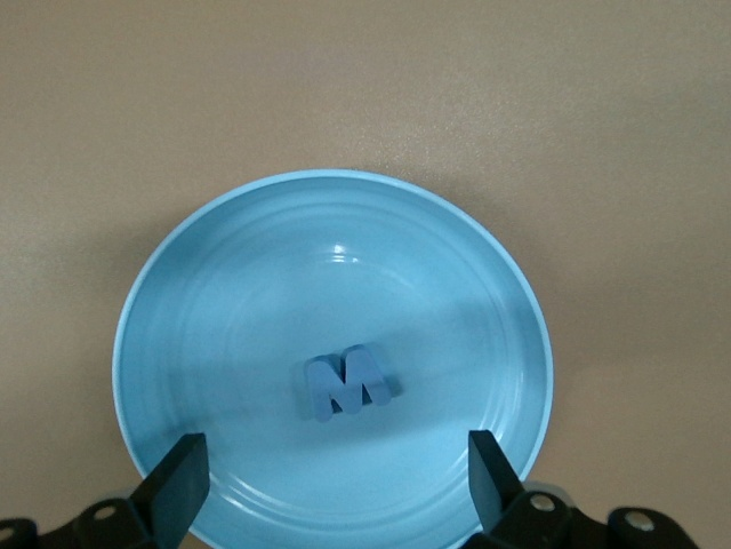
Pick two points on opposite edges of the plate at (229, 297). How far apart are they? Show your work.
Actual size ≈ 19.2 cm
Edge pixels: (112, 359), (552, 359)
Apparent size = 552 - 112 = 440 px
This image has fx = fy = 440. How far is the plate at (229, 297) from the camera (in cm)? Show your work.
Depth = focal length × actual size / apparent size = 440 × 19.2 / 440 = 19.2 cm
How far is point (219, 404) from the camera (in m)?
0.218
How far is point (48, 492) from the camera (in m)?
0.233
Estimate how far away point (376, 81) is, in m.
0.197
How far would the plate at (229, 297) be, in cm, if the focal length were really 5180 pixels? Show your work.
Depth = focal length × actual size / apparent size = 5180 × 19.2 / 440 = 226.0 cm
